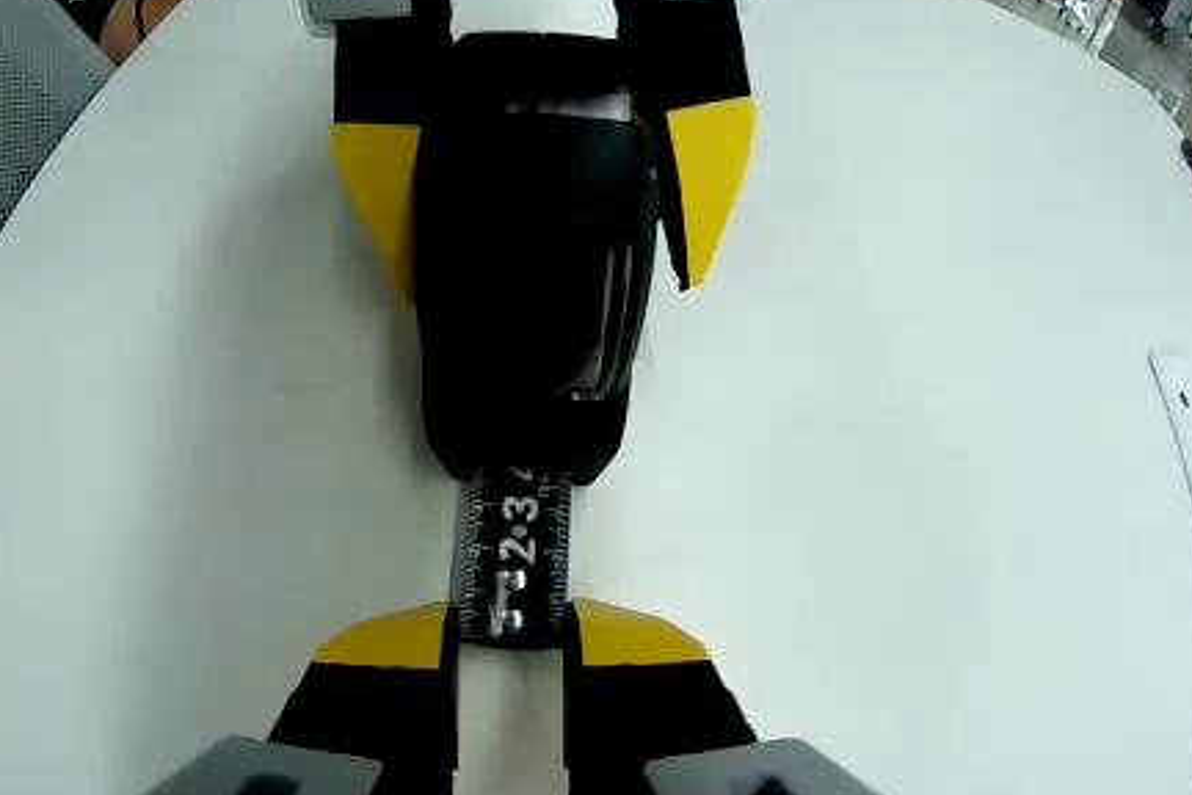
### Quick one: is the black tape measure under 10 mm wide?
nope

